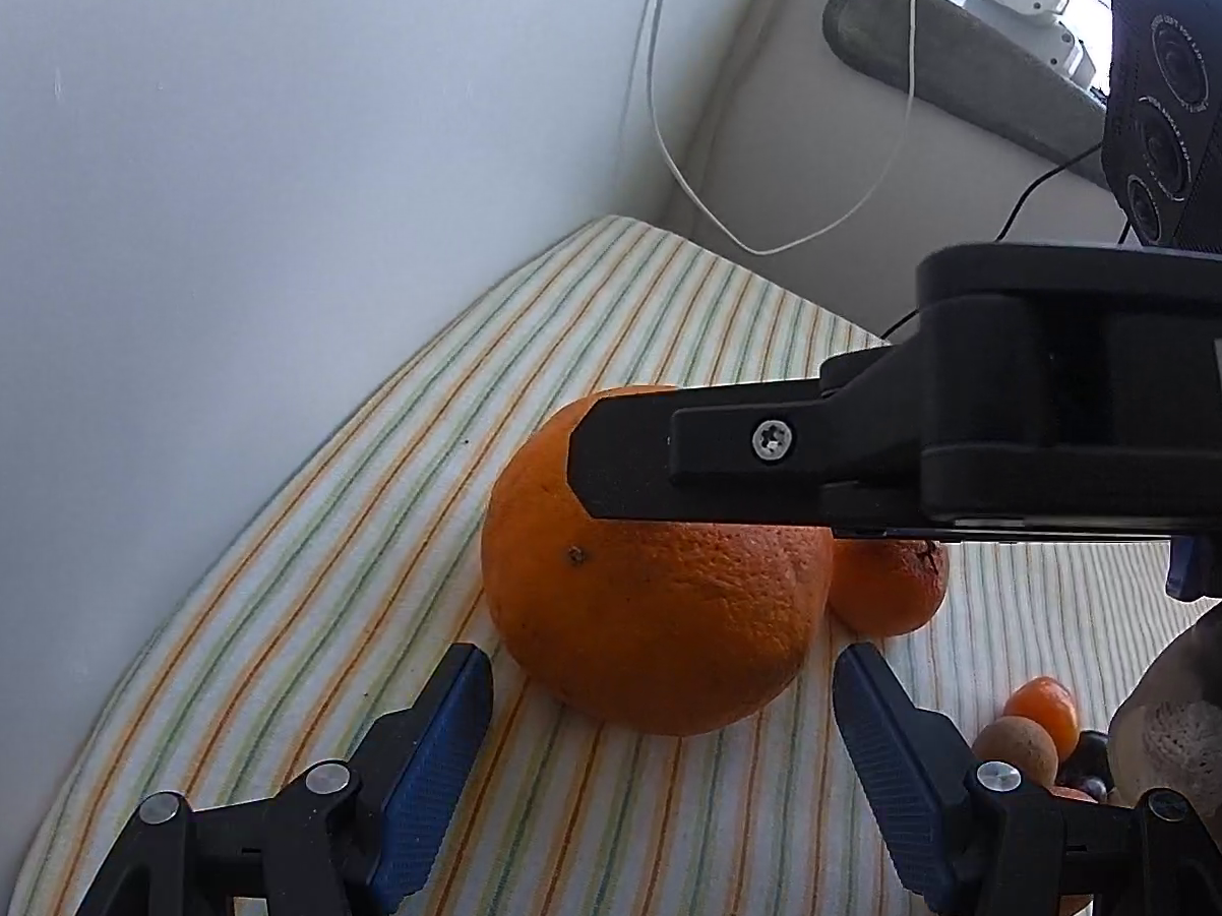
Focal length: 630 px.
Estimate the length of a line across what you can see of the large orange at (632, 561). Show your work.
Real span ≈ 6.7 cm
Endpoints: (516, 453), (776, 695)
Span in the image = √((776 - 516)² + (695 - 453)²) = 355 px
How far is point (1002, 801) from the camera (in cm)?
6.6
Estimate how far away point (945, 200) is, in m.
0.372
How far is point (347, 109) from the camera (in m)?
0.094
